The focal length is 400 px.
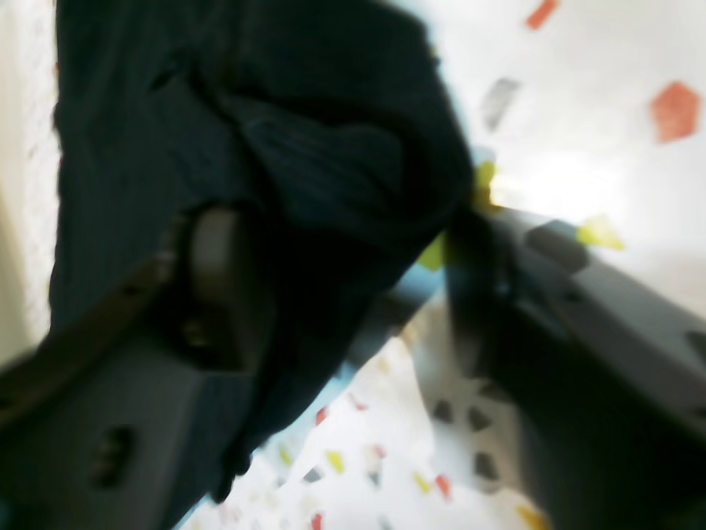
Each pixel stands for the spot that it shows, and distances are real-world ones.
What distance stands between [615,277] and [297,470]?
150 mm

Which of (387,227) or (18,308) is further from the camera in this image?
(18,308)

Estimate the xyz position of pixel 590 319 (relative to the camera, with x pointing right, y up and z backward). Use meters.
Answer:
(0.040, -0.009, -0.067)

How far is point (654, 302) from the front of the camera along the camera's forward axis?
0.079 meters

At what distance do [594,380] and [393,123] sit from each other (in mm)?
71

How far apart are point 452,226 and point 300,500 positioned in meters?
0.151

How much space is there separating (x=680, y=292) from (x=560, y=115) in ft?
0.138

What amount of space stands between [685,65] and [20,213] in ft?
2.293

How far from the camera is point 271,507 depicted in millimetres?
197

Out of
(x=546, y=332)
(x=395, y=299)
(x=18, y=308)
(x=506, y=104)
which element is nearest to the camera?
(x=546, y=332)

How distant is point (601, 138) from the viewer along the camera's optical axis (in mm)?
81

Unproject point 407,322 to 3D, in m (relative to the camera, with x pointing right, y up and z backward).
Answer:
(0.016, -0.017, -0.116)

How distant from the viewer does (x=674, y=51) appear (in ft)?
0.232

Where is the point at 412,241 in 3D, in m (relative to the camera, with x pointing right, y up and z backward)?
(0.015, 0.006, -0.101)

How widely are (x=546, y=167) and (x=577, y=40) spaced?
2.5cm

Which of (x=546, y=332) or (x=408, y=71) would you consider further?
(x=408, y=71)

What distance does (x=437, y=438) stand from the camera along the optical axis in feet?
0.397

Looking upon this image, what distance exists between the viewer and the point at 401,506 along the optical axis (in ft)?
0.448

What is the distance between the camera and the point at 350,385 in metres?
0.136

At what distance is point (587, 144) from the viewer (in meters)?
0.083

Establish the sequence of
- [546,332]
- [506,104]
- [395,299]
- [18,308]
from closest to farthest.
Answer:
[546,332], [506,104], [395,299], [18,308]

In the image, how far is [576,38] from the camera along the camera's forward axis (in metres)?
0.081

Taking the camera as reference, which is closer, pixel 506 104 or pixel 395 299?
pixel 506 104
